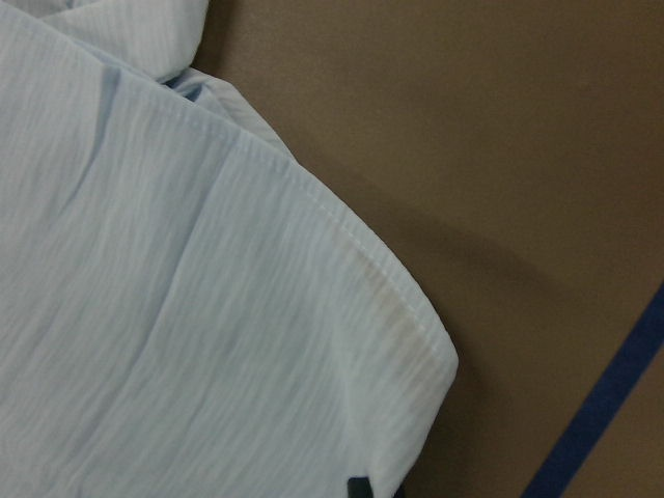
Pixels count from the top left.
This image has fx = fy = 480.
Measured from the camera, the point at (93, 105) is 19cm away.
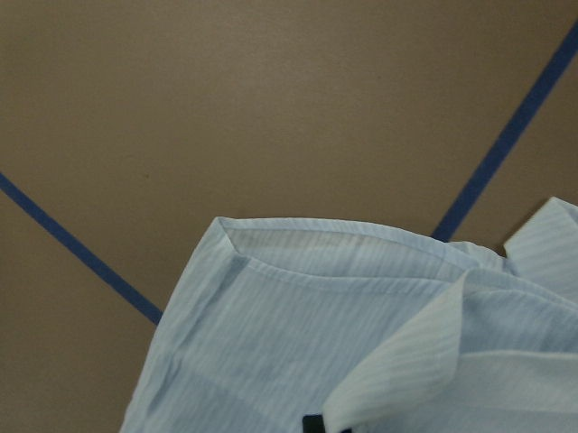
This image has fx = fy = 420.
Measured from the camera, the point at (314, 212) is 25cm away.
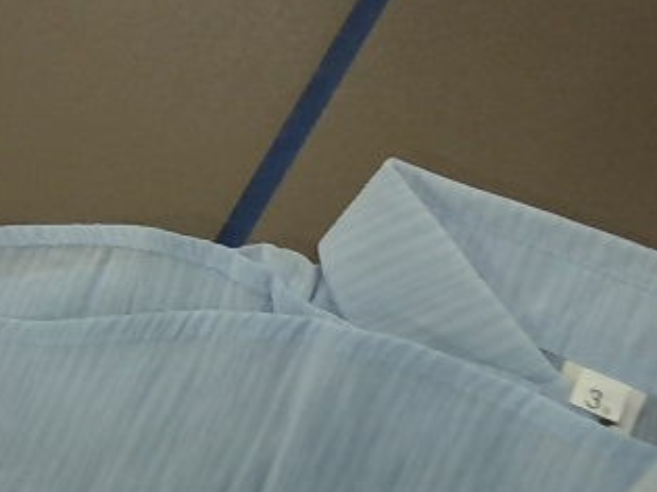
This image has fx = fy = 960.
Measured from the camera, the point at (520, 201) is 31cm away.
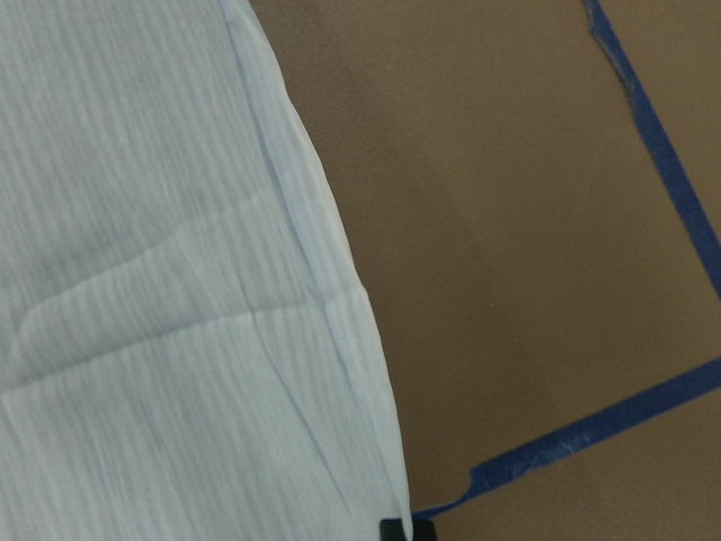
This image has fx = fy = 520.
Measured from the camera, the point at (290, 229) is 20cm away.
